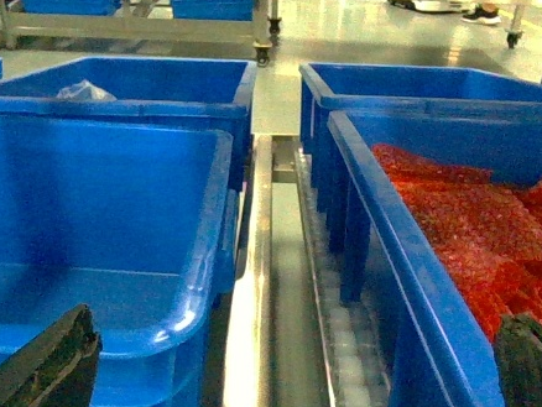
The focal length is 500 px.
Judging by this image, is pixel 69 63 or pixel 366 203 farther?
pixel 69 63

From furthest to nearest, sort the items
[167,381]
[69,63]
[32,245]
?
1. [69,63]
2. [32,245]
3. [167,381]

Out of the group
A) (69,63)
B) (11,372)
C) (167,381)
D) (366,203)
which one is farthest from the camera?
(69,63)

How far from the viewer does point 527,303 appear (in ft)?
1.17

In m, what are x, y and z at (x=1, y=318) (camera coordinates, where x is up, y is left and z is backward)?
(-0.106, 0.248, -0.446)

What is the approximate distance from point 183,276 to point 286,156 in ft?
2.84

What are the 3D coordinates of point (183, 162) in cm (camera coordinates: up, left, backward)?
(3.9, 8.4, -47.6)

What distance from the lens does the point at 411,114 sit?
0.58m

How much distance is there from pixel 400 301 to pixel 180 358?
12.2 centimetres

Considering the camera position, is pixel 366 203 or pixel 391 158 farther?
pixel 391 158

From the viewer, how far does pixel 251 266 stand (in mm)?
550

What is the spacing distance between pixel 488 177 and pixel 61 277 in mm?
476

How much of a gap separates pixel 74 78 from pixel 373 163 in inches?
28.20

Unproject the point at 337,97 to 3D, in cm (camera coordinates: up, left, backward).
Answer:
(12.5, -7.7, -58.7)

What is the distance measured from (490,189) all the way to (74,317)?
508 millimetres

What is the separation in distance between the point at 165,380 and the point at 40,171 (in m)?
0.36

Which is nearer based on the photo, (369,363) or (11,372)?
(11,372)

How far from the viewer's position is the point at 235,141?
22.51 inches

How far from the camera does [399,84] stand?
1.07 m

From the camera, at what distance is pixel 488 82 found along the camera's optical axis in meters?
0.97

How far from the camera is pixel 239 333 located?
17.96 inches

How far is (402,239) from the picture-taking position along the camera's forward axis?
0.28 meters

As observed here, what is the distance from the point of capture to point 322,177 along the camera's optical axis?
0.67m
